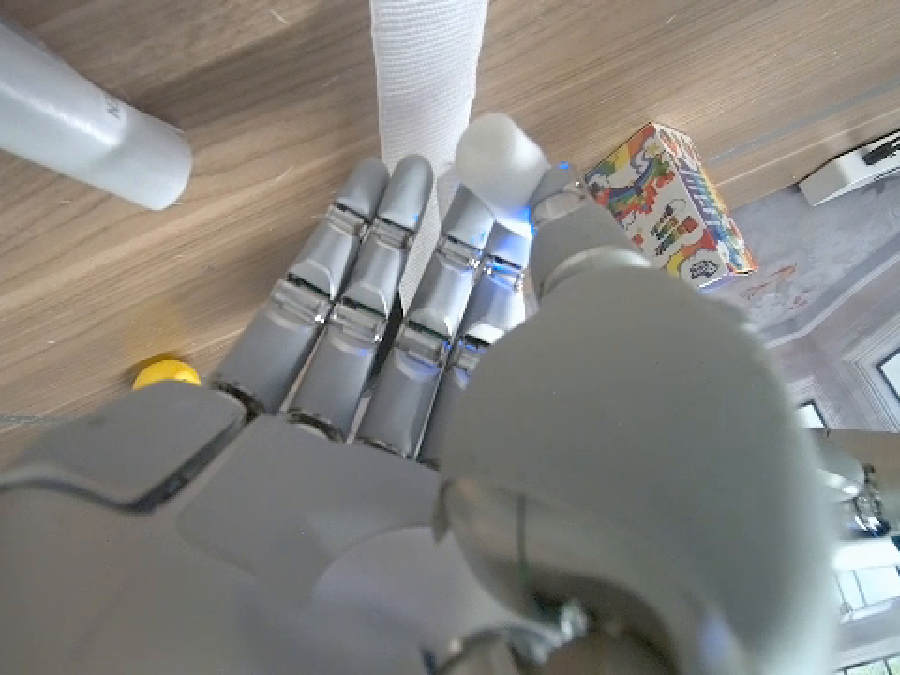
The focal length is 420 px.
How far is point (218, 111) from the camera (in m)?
0.18
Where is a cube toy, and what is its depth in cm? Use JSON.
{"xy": [662, 197], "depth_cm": 32.7}
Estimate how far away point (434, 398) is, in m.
0.11
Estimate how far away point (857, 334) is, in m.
0.66
